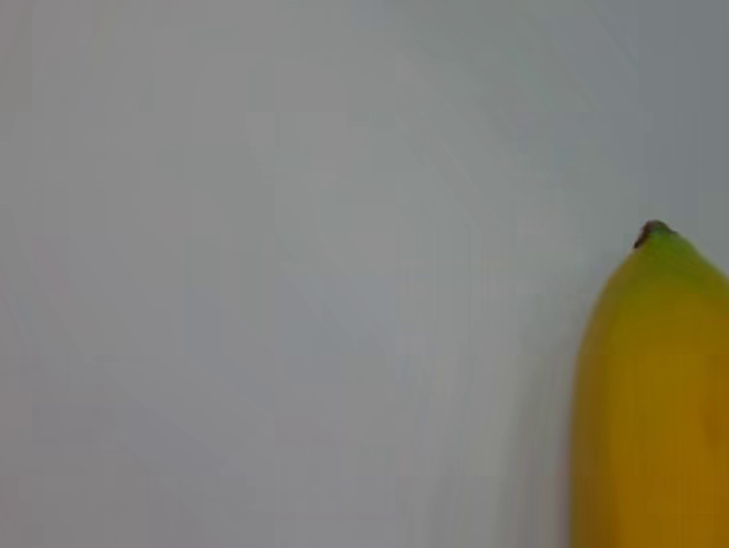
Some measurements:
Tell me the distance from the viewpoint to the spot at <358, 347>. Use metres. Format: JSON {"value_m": 0.255}
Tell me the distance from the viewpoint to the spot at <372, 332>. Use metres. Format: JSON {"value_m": 0.257}
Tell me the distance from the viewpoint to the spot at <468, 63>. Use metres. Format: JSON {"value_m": 0.288}
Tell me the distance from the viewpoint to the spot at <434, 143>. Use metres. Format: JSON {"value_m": 0.278}
